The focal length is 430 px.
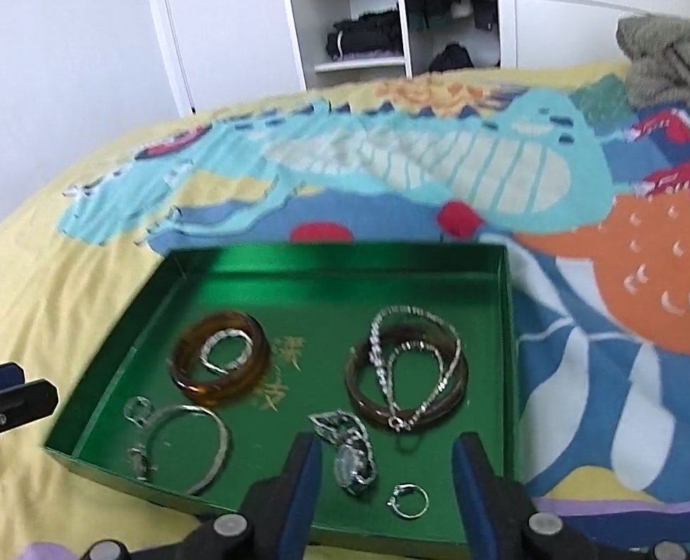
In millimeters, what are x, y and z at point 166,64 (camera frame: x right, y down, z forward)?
(-1076, -1300, 2177)

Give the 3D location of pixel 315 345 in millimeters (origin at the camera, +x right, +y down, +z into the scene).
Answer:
(-21, 46, 299)

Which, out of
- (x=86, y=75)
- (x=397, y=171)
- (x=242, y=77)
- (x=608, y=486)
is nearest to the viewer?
(x=608, y=486)

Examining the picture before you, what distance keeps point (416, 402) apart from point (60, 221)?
0.70m

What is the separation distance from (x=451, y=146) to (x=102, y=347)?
1.506 ft

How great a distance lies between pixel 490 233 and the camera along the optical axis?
1.113 feet

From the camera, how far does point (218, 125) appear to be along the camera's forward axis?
86.0cm

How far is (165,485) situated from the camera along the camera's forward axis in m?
0.23

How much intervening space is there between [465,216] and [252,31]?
6.856 feet

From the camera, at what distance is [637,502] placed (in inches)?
6.03

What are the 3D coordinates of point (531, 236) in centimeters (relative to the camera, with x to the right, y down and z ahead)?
(15.9, -4.0, 34.5)

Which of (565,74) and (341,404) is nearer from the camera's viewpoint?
(341,404)

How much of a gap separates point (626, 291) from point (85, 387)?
0.41 m

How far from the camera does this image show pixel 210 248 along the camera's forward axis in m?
0.38

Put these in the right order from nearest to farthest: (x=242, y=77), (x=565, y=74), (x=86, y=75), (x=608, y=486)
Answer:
(x=608, y=486)
(x=565, y=74)
(x=86, y=75)
(x=242, y=77)

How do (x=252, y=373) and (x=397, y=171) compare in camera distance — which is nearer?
(x=252, y=373)

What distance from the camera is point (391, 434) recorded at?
23.4 centimetres

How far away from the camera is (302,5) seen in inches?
52.88

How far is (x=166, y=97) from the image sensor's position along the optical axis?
7.452ft

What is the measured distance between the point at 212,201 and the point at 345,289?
10.95 inches

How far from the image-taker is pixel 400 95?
810mm

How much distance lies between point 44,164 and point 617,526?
2230mm
